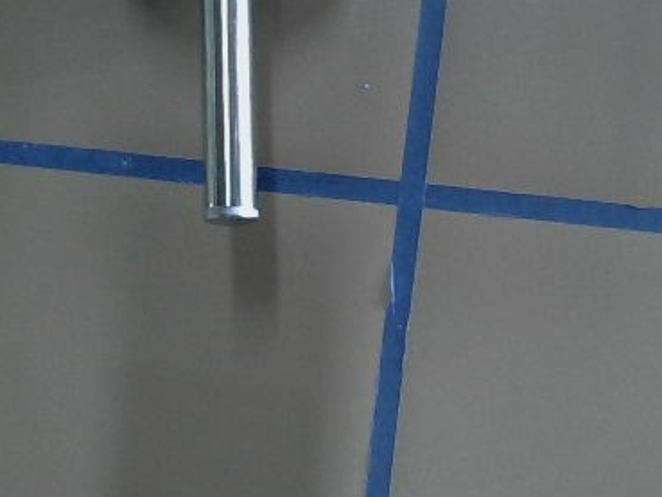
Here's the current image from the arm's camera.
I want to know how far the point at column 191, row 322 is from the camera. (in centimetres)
Somewhere near 34.6 cm.

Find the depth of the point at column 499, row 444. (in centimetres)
Roughly 32.9 cm from the viewpoint.

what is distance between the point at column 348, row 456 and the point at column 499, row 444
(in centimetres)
They're about 6.2 cm apart.

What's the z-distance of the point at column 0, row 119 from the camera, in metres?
0.356 m from the camera.

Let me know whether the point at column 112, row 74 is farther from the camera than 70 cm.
nope

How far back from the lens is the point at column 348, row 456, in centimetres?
Looks like 33.7 cm.

